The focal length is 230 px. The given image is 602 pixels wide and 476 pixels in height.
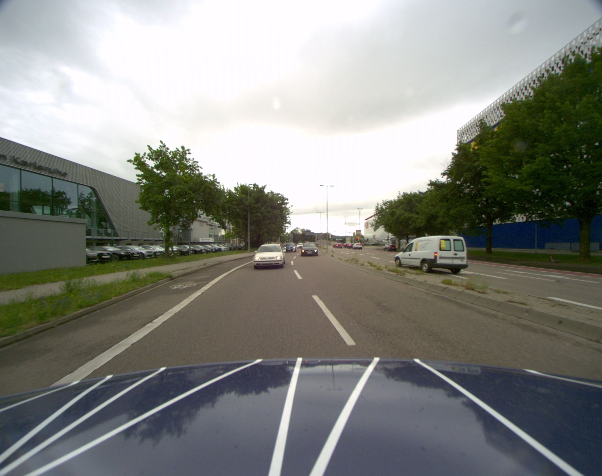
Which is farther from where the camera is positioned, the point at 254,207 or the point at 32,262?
the point at 254,207

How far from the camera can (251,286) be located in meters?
8.63

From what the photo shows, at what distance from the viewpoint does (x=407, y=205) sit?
47497 millimetres

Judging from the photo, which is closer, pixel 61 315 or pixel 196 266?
pixel 61 315

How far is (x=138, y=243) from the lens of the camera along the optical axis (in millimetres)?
38114

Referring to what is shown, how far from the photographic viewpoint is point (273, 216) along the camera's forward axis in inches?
1452

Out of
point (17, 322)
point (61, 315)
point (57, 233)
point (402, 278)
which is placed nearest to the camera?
point (17, 322)

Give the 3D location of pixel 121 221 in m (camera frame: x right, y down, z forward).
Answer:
(-27.35, -2.48, 34.66)

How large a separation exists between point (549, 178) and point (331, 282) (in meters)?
19.3

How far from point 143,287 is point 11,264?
7333 millimetres

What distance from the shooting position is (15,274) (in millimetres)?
9946

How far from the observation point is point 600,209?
17.8m

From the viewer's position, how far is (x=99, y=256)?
1435 cm

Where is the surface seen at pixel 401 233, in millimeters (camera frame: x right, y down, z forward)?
(25790, -1084, 58570)

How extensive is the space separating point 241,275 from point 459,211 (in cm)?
2647

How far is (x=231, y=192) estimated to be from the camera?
104 feet

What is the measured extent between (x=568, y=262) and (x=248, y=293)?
26361 mm

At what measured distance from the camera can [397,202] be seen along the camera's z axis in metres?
52.3

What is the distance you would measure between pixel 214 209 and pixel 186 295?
11.5 m

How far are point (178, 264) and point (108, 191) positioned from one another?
26.3m

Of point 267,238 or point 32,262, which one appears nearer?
point 32,262

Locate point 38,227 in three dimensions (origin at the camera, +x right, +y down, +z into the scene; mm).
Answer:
(-12577, -469, 10859)

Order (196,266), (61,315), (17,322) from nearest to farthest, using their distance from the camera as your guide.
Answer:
(17,322) → (61,315) → (196,266)
